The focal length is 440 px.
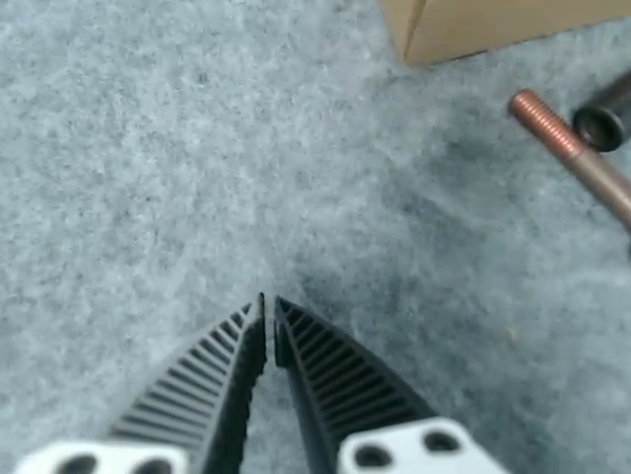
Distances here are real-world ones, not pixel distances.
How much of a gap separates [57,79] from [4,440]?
13.7 cm

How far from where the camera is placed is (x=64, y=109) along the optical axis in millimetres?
178

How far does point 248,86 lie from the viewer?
0.173 meters

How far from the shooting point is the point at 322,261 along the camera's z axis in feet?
0.516

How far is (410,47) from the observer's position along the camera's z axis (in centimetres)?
15.8

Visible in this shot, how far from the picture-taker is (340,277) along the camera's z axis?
0.156m

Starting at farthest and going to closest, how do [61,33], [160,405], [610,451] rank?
[61,33]
[610,451]
[160,405]

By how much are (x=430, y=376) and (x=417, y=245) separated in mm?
44

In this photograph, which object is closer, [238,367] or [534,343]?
[238,367]

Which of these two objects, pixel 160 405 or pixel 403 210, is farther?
pixel 403 210

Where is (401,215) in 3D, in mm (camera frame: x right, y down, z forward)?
(31, -9, 158)

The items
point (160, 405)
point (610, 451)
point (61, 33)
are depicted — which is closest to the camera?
point (160, 405)

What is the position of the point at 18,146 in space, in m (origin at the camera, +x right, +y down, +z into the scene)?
(-0.117, -0.037, 0.176)

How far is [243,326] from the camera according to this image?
11.1 centimetres

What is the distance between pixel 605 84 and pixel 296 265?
12.8 centimetres

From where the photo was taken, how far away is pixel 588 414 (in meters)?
0.140

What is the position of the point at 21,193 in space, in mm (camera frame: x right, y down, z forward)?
(-113, -18, 171)

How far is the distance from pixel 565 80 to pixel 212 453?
16.6 centimetres

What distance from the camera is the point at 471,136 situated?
161mm

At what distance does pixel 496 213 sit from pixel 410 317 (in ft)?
0.154

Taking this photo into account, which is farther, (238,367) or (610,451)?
(610,451)

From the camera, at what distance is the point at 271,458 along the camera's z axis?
0.475 ft

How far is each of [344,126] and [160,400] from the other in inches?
4.58
